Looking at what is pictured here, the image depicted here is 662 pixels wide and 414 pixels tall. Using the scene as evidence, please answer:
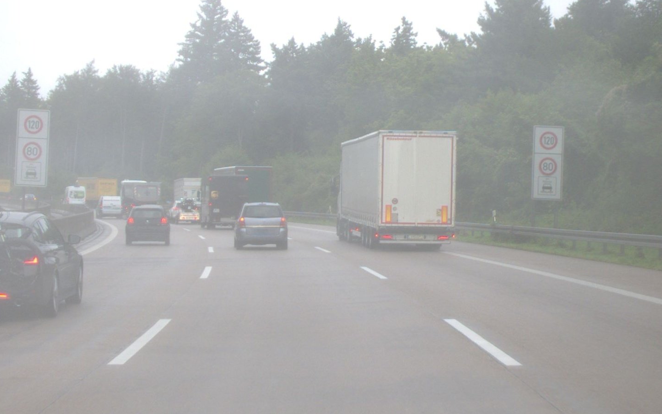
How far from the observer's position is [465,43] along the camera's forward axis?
62.2 meters

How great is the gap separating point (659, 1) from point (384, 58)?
15.2 meters

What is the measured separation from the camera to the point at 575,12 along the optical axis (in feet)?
202

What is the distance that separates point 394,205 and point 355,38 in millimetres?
5479

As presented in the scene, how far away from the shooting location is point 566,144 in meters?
62.1

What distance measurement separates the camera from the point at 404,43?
50775 mm

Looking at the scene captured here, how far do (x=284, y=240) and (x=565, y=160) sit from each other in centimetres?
1572

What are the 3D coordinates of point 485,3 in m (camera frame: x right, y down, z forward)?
(6.08, -7.94, 62.01)

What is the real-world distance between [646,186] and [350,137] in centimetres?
1591

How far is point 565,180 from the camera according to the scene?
204 ft

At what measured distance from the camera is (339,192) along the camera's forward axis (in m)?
51.1

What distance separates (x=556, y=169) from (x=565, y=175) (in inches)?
16.4

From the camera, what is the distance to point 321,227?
51.0 m

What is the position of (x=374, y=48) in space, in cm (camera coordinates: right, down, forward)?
(140, -506, 5069)

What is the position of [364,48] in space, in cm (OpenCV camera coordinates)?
(107, -505, 5064)

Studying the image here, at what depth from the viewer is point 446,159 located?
5087 cm

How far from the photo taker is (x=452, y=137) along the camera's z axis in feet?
167
